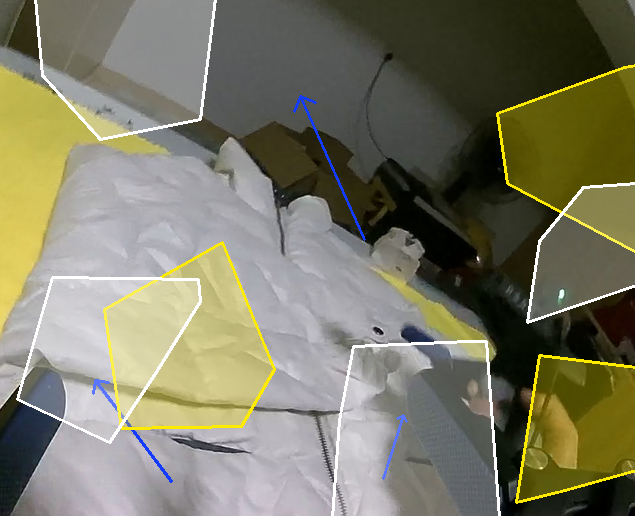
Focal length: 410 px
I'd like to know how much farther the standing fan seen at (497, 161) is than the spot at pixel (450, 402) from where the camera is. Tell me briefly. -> 176.4 cm.
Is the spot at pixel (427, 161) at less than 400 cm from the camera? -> Yes.
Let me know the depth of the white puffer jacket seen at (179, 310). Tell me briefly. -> I'd estimate 31.4 cm.
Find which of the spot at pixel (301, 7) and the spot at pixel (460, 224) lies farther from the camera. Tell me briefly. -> The spot at pixel (460, 224) is further.
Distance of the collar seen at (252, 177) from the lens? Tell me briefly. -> Looks like 60.3 cm.
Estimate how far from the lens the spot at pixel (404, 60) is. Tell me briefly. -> Approximately 184.4 cm.
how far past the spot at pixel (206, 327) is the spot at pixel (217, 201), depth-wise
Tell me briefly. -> Around 19.1 cm, I think.
